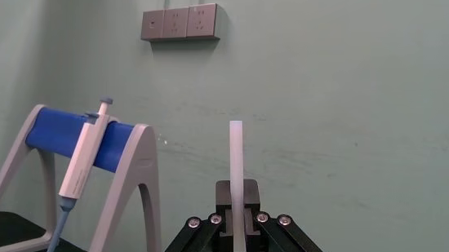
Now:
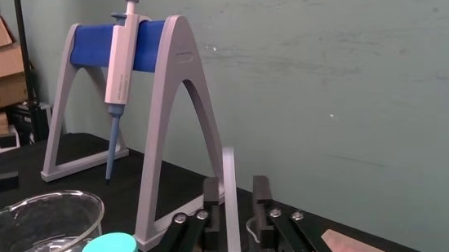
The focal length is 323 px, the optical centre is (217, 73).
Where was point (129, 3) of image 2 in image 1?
[103, 104]
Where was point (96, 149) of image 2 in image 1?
[24, 236]
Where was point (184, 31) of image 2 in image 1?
[149, 140]
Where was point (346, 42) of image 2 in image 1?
[285, 158]
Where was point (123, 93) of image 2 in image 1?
[79, 188]
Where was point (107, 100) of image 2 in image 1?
[61, 193]
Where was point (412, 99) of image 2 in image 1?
[335, 219]
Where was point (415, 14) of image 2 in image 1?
[341, 145]
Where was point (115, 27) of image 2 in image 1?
[85, 124]
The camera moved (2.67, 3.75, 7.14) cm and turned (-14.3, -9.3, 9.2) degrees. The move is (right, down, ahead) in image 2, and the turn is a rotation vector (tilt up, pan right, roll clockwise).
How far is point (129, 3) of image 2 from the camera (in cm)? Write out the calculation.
In image 1: (103, 104)
Lens distortion: small
Without the rotation = (103, 104) rotated by (14.3, 9.3, -9.2) degrees = (159, 37)
Parallax in y = 37 - 3 = 34 px
Pixels from centre = 37 - 73 = -36 px
Depth = (focal length * move down - pixels from centre * move ahead) / parallax = (323 * 3.75 - (-36) * 7.14) / 34 = (1211.25 - (-257.04)) / 34 = 1468.29 / 34 = 43.2 cm
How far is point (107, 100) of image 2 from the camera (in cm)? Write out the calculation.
In image 1: (61, 193)
Lens distortion: small
Without the rotation = (61, 193) rotated by (14.3, 9.3, -9.2) degrees = (141, 120)
Parallax in x = 141 - 107 = 34 px
Pixels from centre = 141 - 217 = -76 px
Depth = (focal length * move right - pixels from centre * move ahead) / parallax = (323 * 2.67 - (-76) * 7.14) / 34 = (862.41 - (-542.64)) / 34 = 1405.05 / 34 = 41.3 cm
